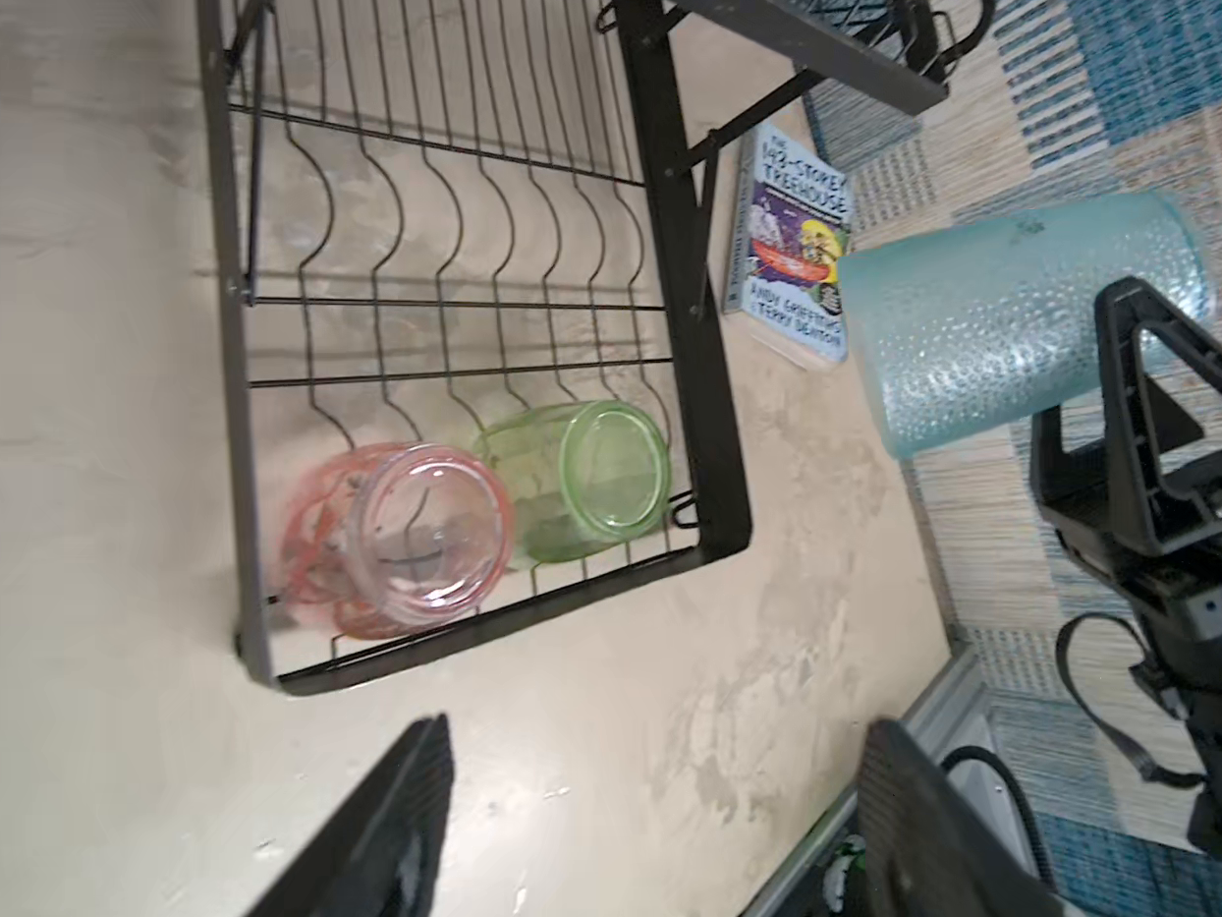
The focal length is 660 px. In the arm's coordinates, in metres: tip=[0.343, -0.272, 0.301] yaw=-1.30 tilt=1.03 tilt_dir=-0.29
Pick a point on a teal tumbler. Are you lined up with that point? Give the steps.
Teal tumbler: pixel (971, 302)
Where the gripper would land if lowered vertically: (267, 678)
Gap right in the image ≈ 0.149 m
Gap up in the image ≈ 0.115 m
Image right, in the arm's axes = (cos(yaw), sin(yaw)) = (cos(-1.30), sin(-1.30)) = (0.267, -0.964)
Image up, in the arm's axes = (-sin(yaw), cos(yaw)) = (0.964, 0.267)
Move = gap right × image right + gap up × image up = 0.149 × (0.267, -0.964) + 0.115 × (0.964, 0.267) = (0.151, -0.113) m
Target = tip + move = (0.343, -0.272) + (0.151, -0.113) = (0.494, -0.385) m
Length of the move = √(0.151² + (-0.113)²) = 0.189 m
Lined up (within 0.02 m)? 0.189 ≥ 0.02, so no
